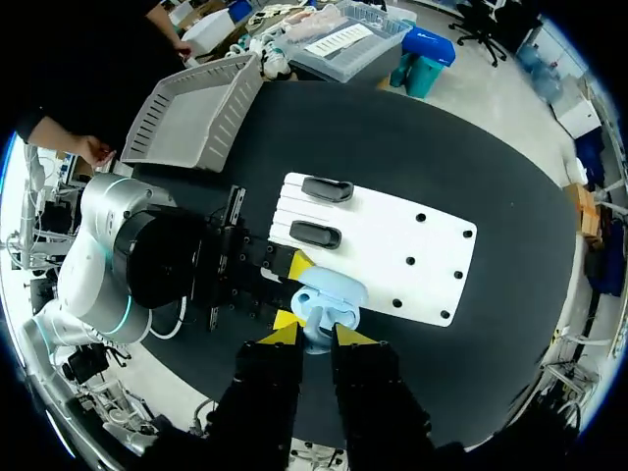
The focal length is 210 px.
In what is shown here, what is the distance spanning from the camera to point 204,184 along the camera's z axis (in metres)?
0.33

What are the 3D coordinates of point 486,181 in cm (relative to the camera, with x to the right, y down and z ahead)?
(27.5, -10.7, 24.4)

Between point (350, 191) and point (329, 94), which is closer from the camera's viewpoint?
point (350, 191)

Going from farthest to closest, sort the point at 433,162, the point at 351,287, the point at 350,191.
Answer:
the point at 433,162 → the point at 350,191 → the point at 351,287

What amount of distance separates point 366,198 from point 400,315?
0.17 meters

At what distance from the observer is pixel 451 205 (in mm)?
257

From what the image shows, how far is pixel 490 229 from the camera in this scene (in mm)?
244

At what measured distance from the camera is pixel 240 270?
16.1 cm

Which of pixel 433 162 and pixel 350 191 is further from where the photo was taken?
pixel 433 162

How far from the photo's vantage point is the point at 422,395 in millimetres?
261

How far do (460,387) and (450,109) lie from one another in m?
1.44

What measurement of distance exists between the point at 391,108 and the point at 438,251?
24.0cm

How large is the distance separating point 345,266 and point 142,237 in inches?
9.28

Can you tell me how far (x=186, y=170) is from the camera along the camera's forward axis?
1.111 feet

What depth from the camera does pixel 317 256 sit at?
283 millimetres

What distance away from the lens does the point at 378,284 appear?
26.9 centimetres

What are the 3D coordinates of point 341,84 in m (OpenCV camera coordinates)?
(0.042, -0.287, 0.284)

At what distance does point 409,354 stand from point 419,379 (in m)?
0.06

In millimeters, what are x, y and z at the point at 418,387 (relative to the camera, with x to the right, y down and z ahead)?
(171, 241, 263)

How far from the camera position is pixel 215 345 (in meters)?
0.33

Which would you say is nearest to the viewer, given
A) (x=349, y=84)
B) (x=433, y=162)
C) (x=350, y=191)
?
(x=350, y=191)

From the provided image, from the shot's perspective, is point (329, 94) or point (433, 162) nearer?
point (433, 162)

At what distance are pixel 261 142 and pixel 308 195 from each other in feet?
0.44
